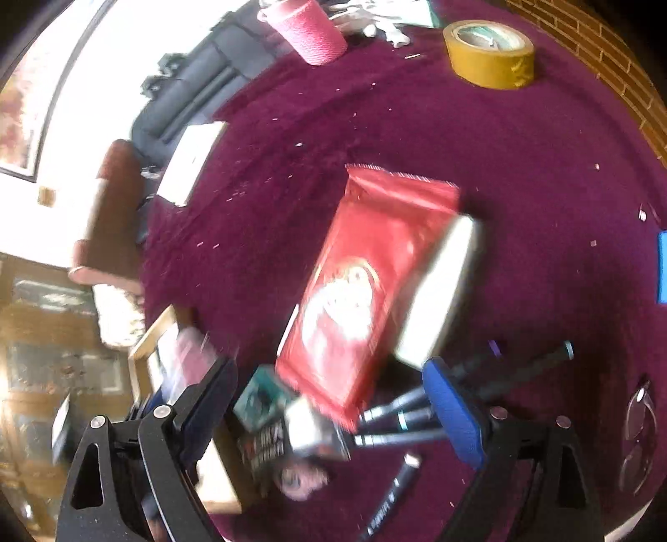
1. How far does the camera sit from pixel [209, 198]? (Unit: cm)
38.6 centimetres
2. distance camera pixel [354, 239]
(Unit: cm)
16.1 centimetres
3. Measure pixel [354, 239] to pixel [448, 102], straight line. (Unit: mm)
212 millimetres
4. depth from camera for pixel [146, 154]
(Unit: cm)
111.7 centimetres
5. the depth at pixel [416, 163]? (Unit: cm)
21.7 centimetres
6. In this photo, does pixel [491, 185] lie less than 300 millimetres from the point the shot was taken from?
Yes
